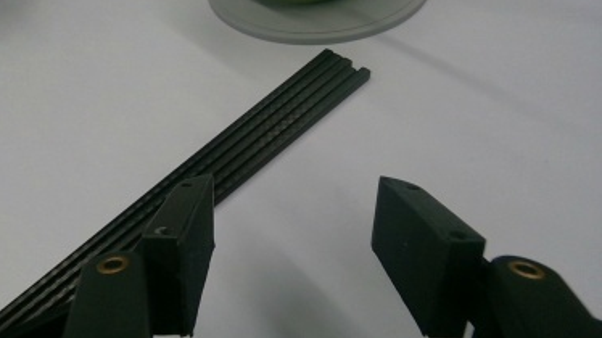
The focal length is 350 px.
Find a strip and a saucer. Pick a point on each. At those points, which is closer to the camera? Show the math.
Strip: at (266, 119), depth ~ 17.9 cm
Saucer: at (321, 18), depth ~ 22.1 cm
Compare the depths: 17.9 < 22.1
Closer to the camera: strip
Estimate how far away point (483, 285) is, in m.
0.066
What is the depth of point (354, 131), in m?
0.174
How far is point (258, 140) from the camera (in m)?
0.171
